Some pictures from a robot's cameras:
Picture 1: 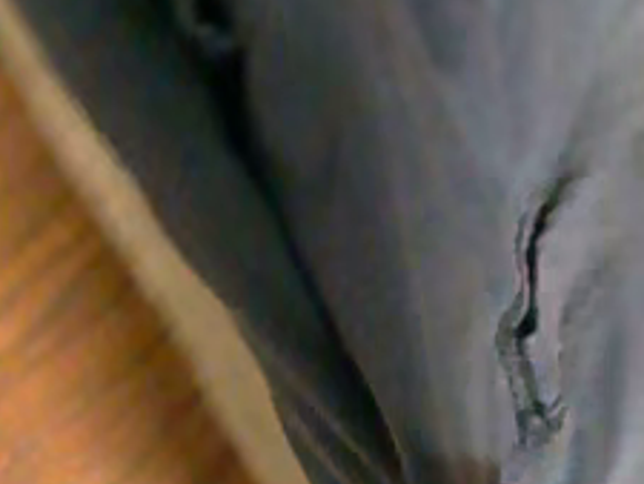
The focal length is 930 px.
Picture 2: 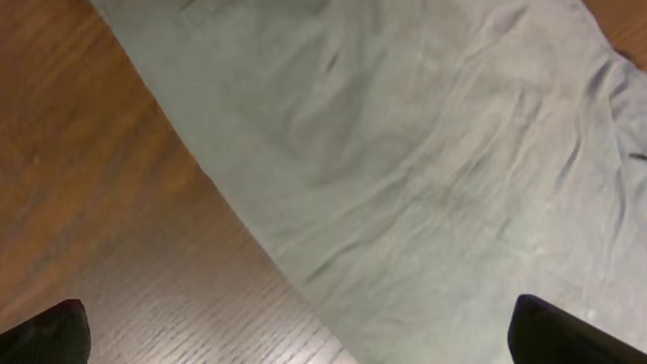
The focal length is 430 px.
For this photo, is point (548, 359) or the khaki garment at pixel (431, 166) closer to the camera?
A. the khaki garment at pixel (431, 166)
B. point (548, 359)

B. point (548, 359)

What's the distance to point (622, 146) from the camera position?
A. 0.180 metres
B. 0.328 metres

B. 0.328 metres

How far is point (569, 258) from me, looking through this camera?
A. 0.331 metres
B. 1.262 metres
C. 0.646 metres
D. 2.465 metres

A. 0.331 metres

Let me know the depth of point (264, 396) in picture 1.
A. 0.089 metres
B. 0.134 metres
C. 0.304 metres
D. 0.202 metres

D. 0.202 metres

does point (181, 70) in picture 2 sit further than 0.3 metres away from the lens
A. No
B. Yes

A. No

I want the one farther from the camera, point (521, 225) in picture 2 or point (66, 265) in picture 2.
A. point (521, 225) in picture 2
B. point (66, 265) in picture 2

A. point (521, 225) in picture 2

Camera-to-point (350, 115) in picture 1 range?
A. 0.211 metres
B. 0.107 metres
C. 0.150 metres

A. 0.211 metres

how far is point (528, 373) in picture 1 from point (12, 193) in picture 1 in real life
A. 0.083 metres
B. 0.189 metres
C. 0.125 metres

C. 0.125 metres

